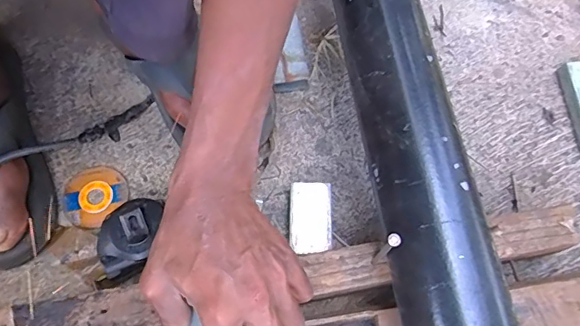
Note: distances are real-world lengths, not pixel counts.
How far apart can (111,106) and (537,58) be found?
46.0cm

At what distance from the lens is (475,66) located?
0.496 m

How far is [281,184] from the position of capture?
0.446 m

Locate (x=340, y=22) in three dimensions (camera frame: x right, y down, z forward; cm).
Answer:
(4.4, -12.3, 39.5)

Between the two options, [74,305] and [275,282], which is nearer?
[275,282]

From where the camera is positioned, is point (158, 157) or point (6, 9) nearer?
point (158, 157)

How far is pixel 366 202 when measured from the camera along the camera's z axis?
0.438m

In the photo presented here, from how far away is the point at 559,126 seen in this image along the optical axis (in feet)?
1.523

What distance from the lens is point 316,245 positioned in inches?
16.06

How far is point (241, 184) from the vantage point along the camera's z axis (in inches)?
12.09

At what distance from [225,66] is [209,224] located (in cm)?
10.0

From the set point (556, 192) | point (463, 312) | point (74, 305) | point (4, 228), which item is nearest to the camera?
point (463, 312)

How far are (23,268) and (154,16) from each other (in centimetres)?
26.9

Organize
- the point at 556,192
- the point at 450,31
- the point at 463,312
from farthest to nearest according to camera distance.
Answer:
the point at 450,31, the point at 556,192, the point at 463,312

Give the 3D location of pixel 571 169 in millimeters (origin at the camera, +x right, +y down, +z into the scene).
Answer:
(278, 6, 448)

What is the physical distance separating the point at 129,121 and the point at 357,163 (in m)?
0.233

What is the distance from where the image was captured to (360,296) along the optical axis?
402 millimetres

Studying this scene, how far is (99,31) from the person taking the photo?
0.510 m

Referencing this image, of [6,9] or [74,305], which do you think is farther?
[6,9]

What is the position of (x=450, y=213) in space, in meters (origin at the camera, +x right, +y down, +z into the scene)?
(0.107, 0.034, 0.305)

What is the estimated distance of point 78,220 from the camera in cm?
42.8

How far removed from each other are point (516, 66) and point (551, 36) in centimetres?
5.7

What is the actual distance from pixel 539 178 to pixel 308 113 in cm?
23.7
